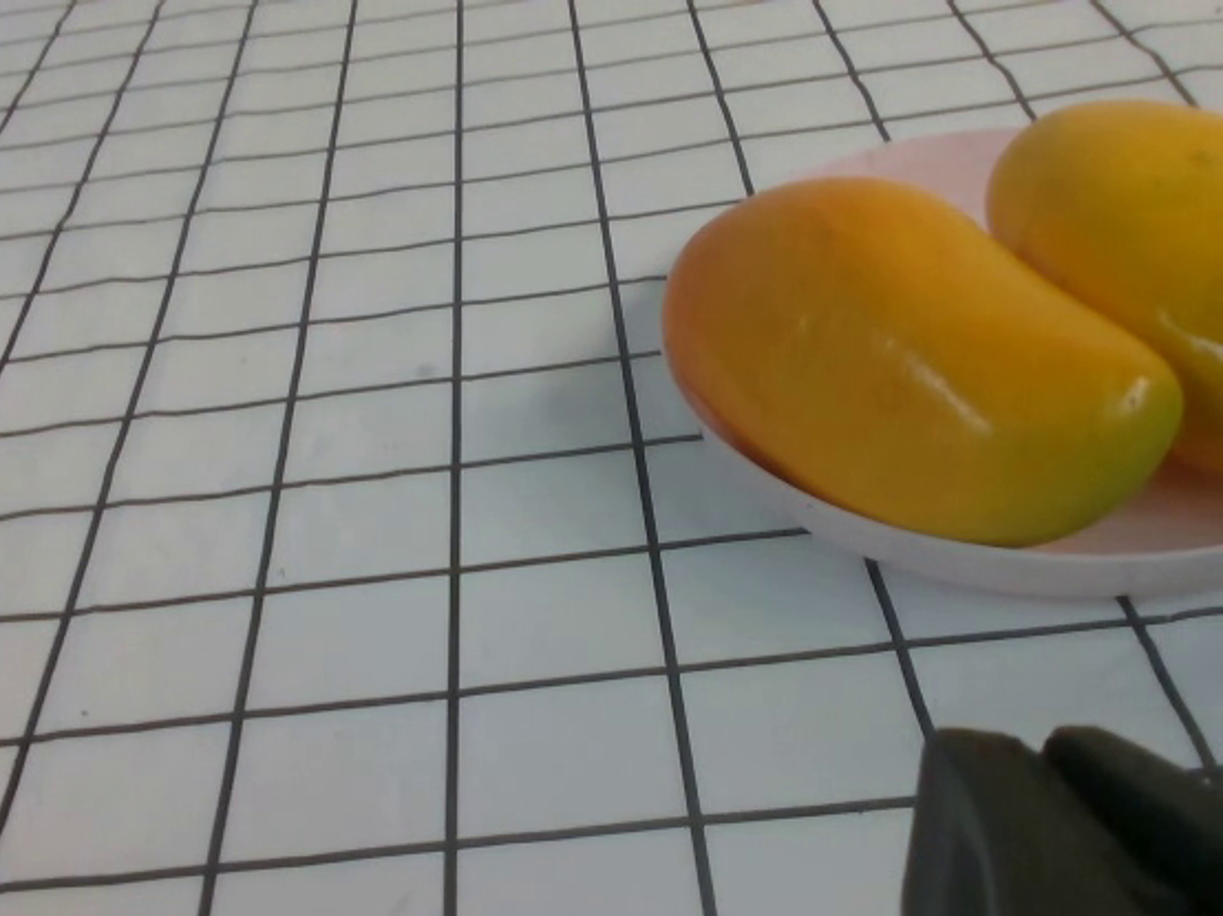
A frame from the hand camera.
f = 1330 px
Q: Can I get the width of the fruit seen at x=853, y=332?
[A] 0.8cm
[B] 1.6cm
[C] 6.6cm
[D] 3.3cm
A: [C]
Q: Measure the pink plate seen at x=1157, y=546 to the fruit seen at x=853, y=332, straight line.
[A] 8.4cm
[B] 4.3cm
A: [A]
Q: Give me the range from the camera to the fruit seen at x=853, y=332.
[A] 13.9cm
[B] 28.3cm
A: [B]
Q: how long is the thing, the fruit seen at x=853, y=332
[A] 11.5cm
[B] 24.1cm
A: [A]
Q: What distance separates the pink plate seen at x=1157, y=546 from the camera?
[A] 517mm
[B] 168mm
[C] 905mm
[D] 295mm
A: [D]
